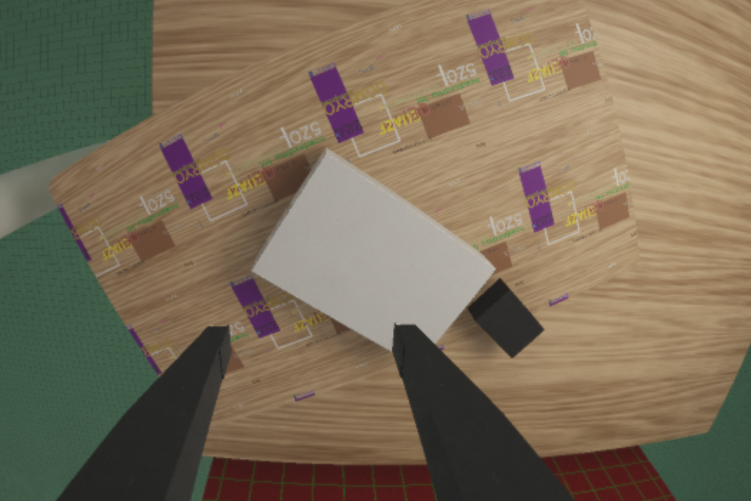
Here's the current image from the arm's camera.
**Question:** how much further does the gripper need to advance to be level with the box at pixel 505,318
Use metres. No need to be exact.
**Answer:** ~0.29 m

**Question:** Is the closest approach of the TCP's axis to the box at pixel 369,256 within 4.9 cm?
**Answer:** no

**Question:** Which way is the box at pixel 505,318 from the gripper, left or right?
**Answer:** right

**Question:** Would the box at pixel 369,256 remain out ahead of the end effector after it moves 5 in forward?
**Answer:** yes

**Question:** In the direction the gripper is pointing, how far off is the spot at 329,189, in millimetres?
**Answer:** ~284 mm

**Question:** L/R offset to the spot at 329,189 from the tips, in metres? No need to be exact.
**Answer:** right by 0.02 m

